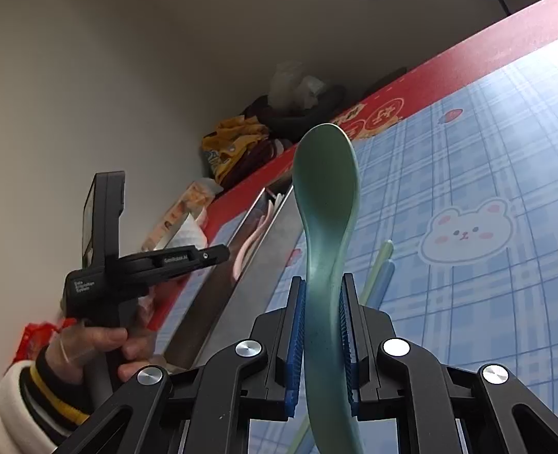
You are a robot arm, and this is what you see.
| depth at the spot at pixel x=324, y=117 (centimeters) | 110 |
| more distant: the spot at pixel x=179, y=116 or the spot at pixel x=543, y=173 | spot at pixel x=179, y=116 |
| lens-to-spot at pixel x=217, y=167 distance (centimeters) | 107 |
